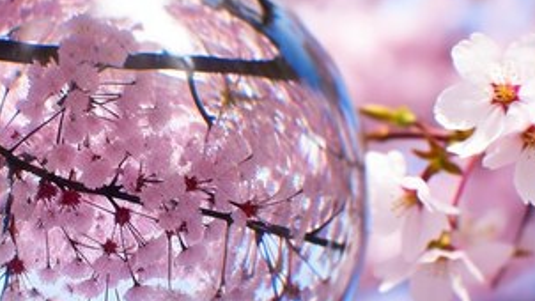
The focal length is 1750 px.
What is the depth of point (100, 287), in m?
0.348
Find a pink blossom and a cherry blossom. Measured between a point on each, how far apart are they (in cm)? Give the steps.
Pink blossom: pixel (450, 266), depth ≈ 40.6 cm
Cherry blossom: pixel (496, 89), depth ≈ 37.7 cm
Gap across the image ≈ 3.9 cm
Depth gap = 40.6 - 37.7 = 2.9 cm
Distance = √(gap across the image² + depth gap²) = √(3.9² + 2.9²) = 4.9 cm
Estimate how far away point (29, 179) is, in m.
0.347
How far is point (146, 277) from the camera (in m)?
0.350
